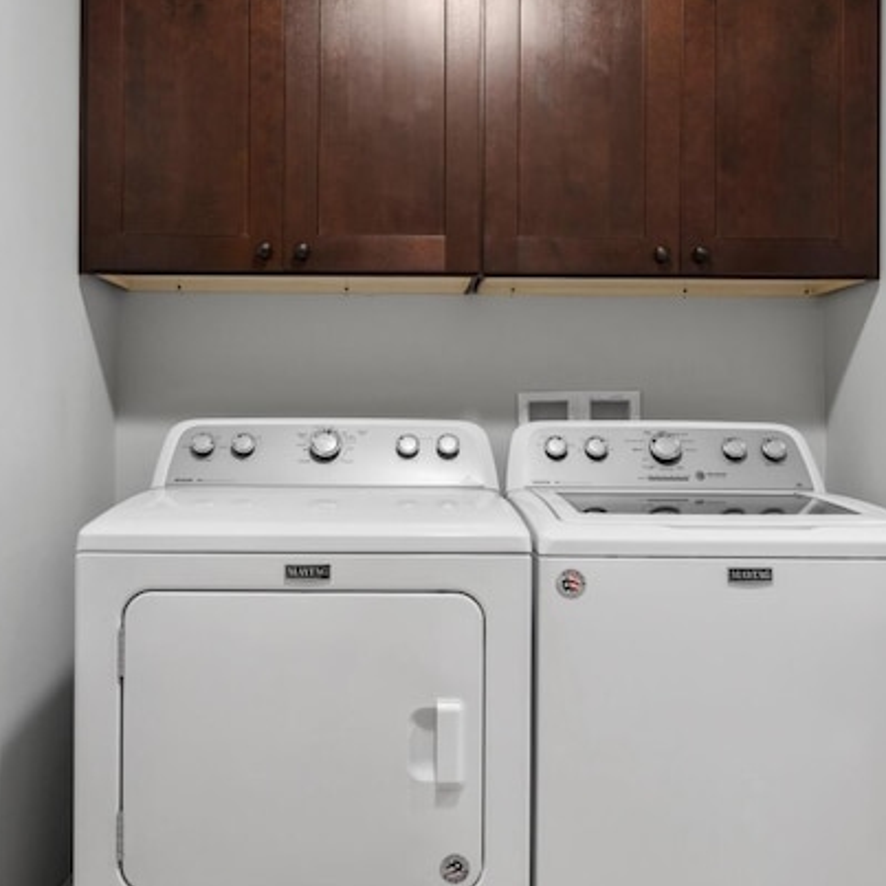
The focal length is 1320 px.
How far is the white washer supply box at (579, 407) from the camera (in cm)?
306.1
